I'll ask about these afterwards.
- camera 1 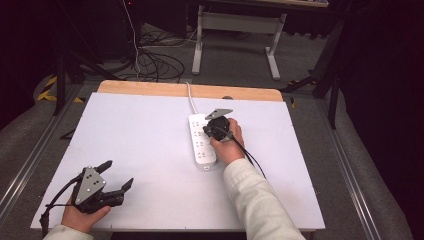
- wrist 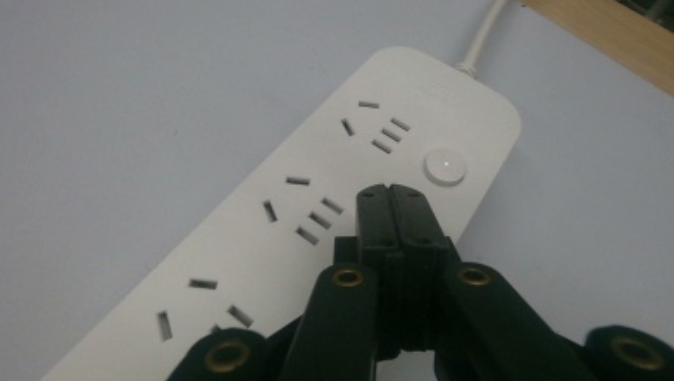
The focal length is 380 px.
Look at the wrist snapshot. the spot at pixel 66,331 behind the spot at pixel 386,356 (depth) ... 4.7cm
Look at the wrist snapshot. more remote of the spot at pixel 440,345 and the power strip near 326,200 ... The power strip near 326,200
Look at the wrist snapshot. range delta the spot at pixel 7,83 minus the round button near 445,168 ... 4.6cm
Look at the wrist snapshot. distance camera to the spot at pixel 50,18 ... 19.6cm
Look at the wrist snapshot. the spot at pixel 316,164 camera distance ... 12.6cm
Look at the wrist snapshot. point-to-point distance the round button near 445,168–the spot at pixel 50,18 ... 21.3cm
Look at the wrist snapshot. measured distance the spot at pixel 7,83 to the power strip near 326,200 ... 16.4cm
